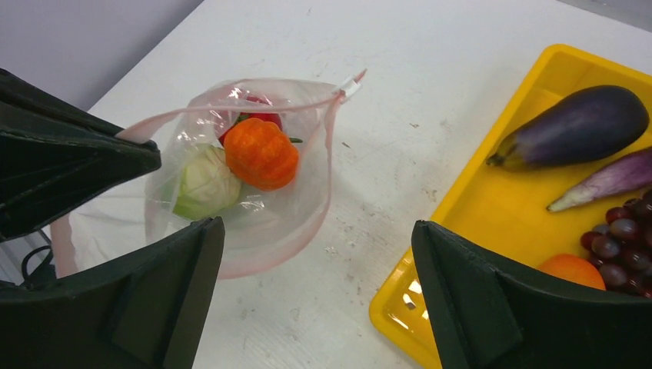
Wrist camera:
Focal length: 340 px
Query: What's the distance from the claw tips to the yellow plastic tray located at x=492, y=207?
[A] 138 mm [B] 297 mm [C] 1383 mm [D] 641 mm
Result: [B]
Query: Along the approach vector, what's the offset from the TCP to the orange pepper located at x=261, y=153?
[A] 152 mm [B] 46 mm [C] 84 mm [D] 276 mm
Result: [A]
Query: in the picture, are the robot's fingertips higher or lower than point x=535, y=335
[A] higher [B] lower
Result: [A]
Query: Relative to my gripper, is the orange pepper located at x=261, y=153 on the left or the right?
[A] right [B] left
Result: [B]
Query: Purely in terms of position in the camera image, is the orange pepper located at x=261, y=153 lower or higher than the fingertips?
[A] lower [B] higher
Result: [B]
